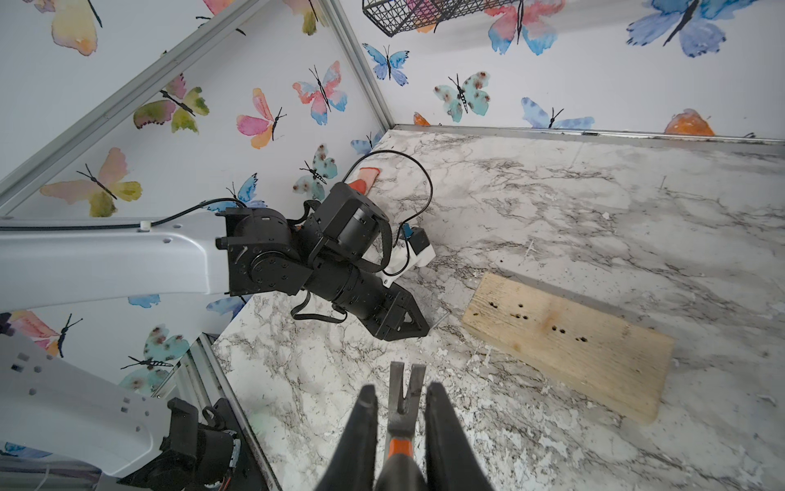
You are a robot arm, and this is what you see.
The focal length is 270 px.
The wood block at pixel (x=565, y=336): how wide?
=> roughly 8.5 centimeters
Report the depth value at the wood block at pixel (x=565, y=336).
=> roughly 31.1 centimeters
